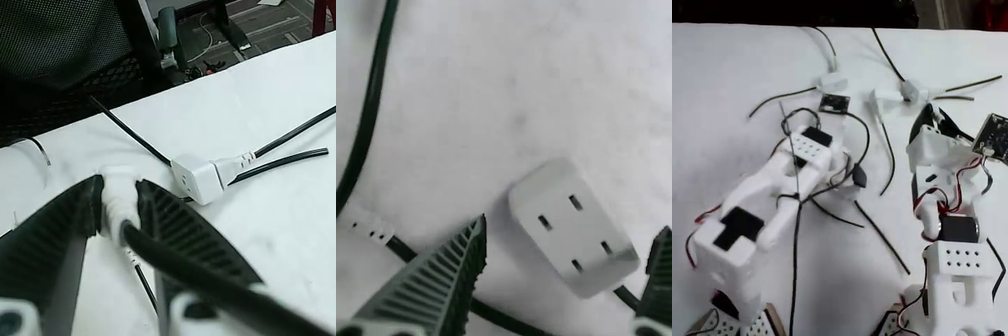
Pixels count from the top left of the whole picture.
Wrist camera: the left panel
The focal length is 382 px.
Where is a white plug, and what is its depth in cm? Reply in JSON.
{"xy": [114, 199], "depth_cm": 11.9}
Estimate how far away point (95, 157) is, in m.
0.400
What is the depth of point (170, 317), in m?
0.075
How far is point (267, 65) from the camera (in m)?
0.413
